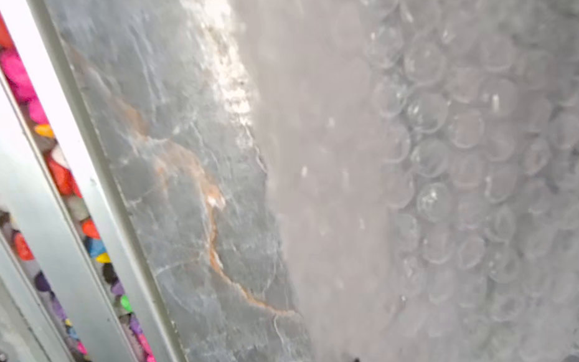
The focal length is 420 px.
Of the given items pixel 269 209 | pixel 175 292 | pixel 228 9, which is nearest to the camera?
pixel 228 9

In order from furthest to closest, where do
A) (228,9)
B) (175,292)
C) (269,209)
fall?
(175,292) > (269,209) > (228,9)

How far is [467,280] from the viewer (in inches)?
5.32

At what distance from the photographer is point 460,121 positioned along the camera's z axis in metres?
0.112

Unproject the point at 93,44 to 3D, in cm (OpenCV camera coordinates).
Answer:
(-5.4, -3.6, 12.3)

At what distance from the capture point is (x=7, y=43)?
13.0 centimetres

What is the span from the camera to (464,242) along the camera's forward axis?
0.129 m

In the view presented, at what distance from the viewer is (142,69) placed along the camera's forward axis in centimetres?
12.4

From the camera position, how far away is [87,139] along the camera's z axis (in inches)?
5.52

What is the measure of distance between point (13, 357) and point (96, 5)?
0.501 feet

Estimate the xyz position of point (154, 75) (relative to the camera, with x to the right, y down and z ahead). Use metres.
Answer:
(-0.038, -0.029, 0.124)

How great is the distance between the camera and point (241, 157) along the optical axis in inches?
5.24

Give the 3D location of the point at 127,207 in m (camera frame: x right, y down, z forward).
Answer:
(-0.054, 0.008, 0.150)

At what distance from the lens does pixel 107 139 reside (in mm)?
137

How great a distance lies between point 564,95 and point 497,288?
0.064 m

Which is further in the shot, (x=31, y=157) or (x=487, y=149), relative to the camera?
(x=31, y=157)

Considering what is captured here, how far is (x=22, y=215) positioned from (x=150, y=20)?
8.5 cm

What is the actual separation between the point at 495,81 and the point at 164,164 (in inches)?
4.02

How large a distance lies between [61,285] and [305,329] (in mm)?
95

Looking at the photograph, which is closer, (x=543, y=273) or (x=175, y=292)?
(x=543, y=273)

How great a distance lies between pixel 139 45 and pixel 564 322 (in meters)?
0.165

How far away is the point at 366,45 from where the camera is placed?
0.109 meters
